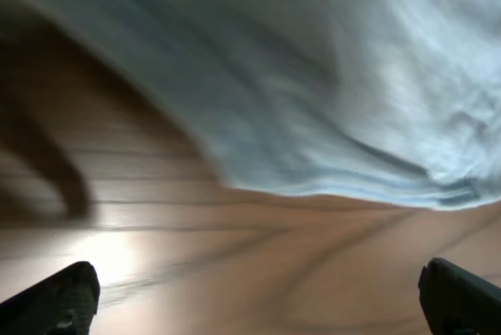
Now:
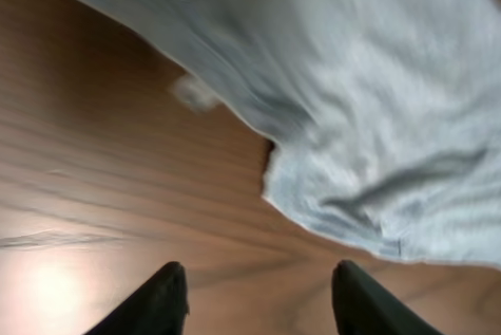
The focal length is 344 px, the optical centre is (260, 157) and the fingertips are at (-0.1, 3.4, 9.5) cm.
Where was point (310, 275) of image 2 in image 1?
[292, 249]
